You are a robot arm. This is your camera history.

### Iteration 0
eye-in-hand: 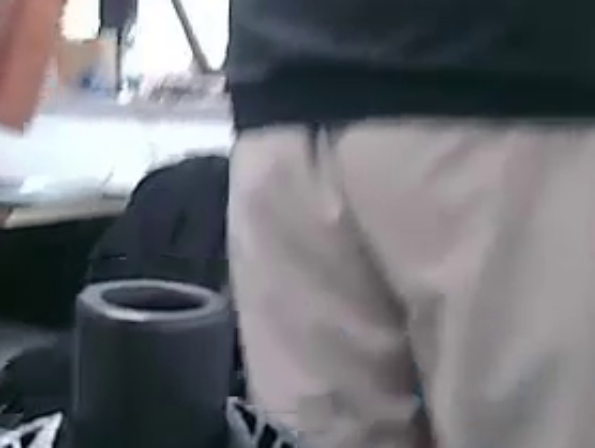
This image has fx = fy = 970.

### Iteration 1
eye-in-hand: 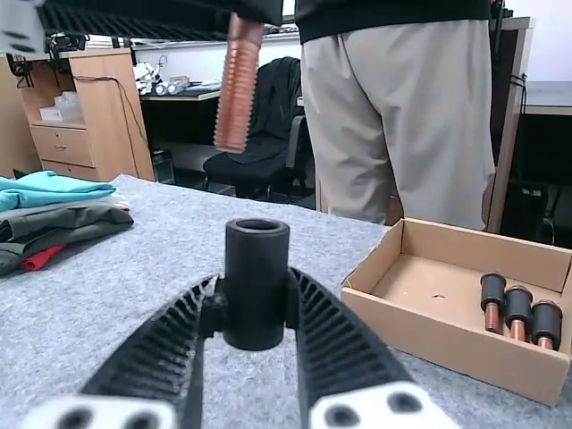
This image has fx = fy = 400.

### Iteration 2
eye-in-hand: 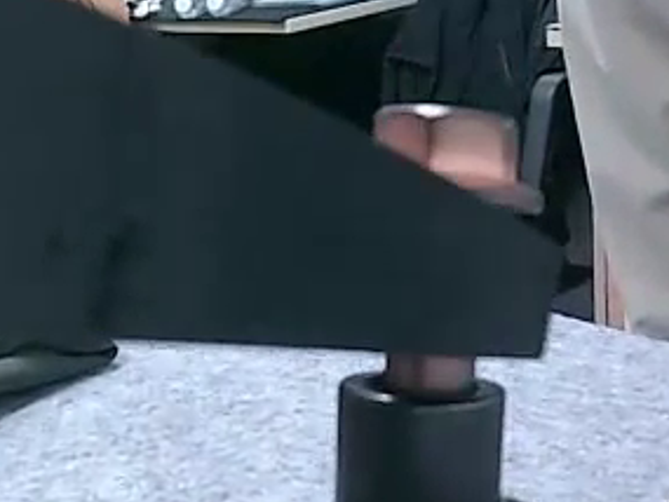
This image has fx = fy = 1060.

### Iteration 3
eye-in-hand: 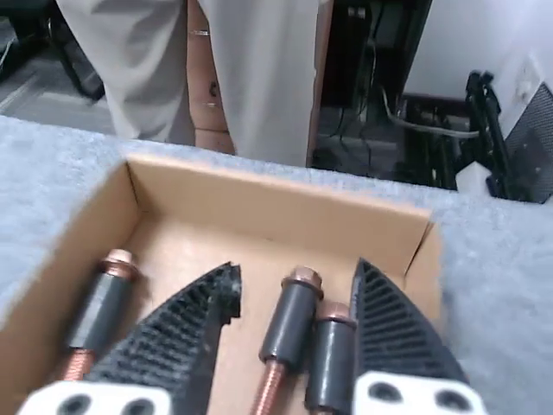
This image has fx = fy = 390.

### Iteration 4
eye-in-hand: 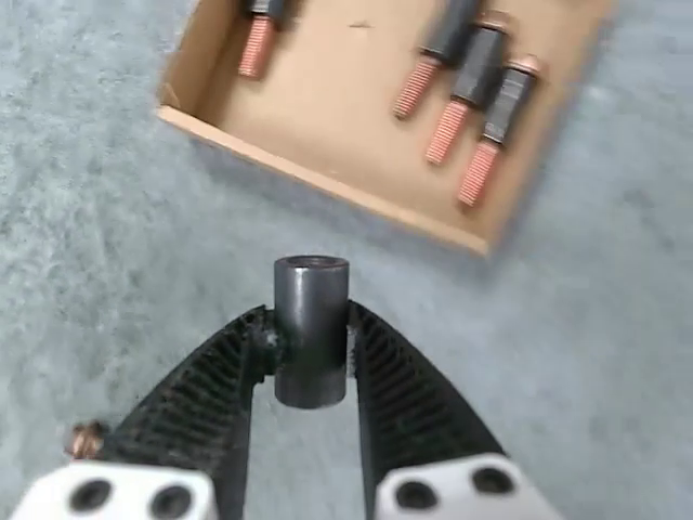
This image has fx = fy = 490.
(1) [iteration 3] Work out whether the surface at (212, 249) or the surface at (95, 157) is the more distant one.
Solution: The surface at (95, 157).
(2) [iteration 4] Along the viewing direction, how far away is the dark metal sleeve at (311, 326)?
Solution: 12.3 centimeters.
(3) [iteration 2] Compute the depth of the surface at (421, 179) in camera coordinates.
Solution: 11.3 centimeters.
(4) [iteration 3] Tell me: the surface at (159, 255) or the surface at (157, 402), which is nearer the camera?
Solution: The surface at (157, 402).
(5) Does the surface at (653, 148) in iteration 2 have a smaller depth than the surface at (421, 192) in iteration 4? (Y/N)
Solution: N.
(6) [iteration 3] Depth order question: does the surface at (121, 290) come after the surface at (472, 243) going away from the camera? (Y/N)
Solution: N.
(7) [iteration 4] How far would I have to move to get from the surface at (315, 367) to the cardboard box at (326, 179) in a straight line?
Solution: 10.7 centimeters.
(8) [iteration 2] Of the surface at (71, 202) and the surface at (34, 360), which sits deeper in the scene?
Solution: The surface at (34, 360).
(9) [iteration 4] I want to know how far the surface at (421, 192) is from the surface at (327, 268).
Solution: 13.7 centimeters.
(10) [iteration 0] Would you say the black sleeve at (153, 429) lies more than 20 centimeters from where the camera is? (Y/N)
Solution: N.
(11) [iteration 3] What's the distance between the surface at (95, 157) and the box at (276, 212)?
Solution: 11.9 centimeters.
